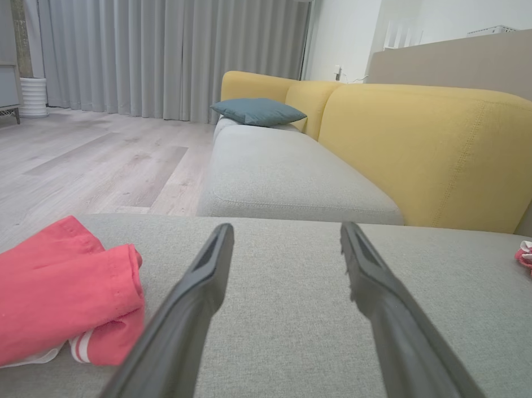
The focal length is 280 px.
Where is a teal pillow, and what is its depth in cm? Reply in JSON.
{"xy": [251, 111], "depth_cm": 166.8}
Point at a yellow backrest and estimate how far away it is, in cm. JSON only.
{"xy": [449, 146], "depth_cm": 68.7}
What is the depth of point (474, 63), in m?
0.996
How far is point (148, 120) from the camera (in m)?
3.170
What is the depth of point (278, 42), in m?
3.342
